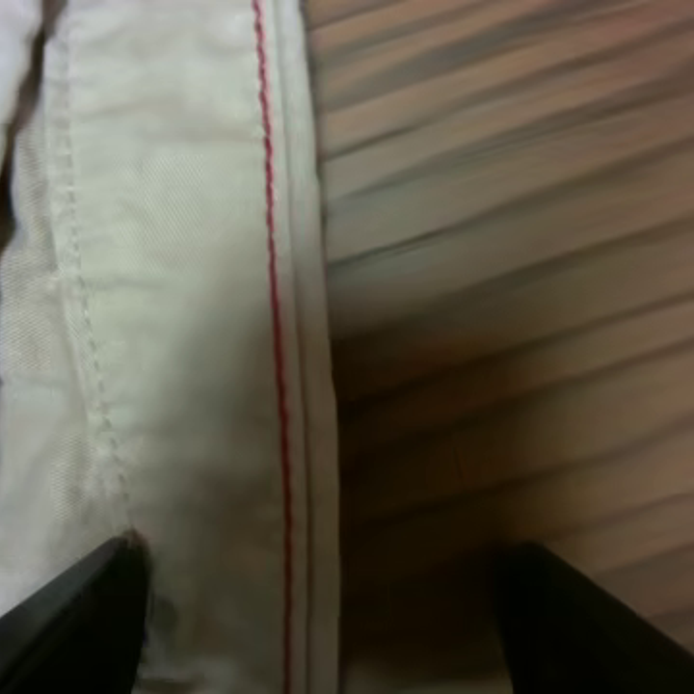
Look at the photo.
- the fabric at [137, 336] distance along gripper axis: 1.5 centimetres
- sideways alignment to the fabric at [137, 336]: 2.8 centimetres left
